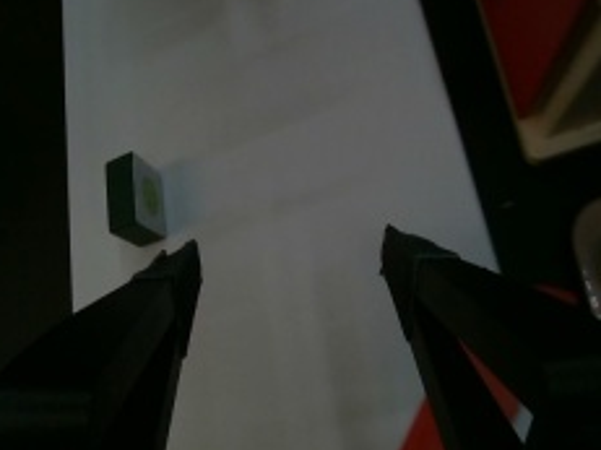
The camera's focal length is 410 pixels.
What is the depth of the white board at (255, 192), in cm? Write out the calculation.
Actual span ≈ 26.5 cm
Endpoints: (70, 248), (456, 132)
Span in pixels = √((456 - 70)² + (248 - 132)²) = 403 px
Depth = focal length × actual span / span in pixels = 410 × 26.5 / 403 = 27.0 cm
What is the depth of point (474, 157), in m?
0.232
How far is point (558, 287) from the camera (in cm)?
20.8
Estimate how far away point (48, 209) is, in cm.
30.6
